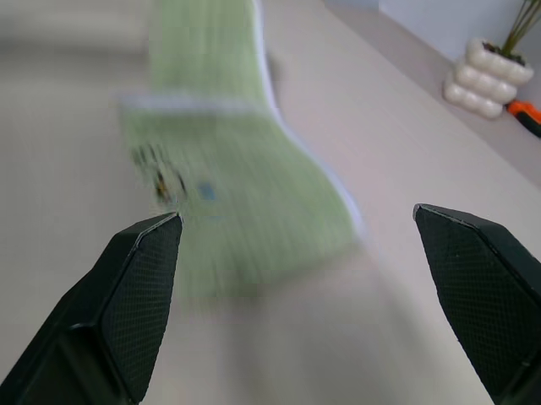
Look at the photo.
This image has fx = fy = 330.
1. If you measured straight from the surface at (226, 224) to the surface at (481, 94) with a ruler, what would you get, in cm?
46.1 cm
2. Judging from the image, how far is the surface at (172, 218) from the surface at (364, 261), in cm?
14.8 cm
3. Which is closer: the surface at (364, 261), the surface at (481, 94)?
The surface at (364, 261)
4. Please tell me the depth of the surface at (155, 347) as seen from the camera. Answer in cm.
7.8 cm
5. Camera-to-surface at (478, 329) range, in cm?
7.2 cm
